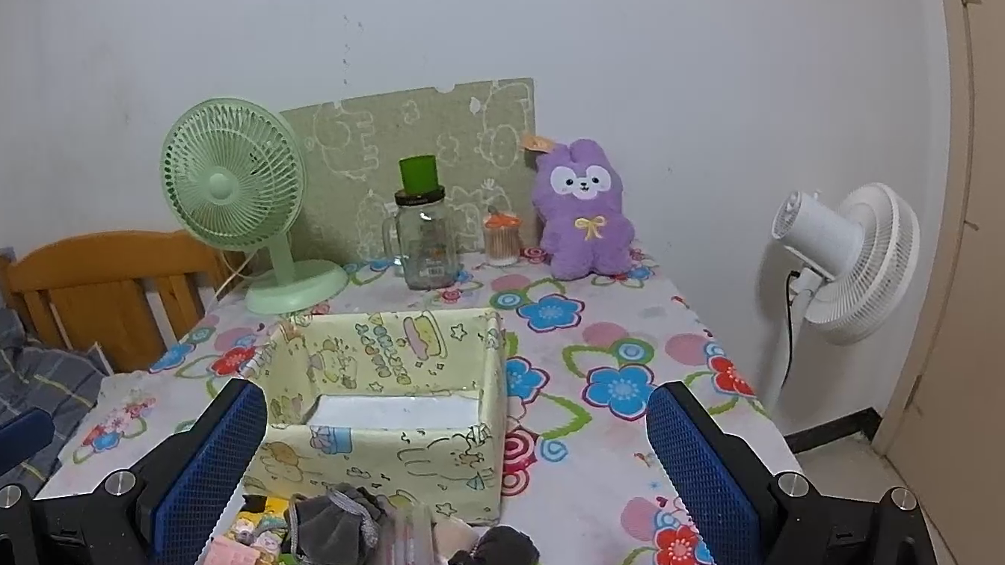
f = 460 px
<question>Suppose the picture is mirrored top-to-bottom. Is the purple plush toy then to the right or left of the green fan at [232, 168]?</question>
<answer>right</answer>
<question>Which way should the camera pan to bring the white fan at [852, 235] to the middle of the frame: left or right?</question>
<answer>right</answer>
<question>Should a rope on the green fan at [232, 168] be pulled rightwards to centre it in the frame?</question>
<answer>yes</answer>
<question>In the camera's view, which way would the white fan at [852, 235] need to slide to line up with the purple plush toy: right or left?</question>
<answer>left</answer>
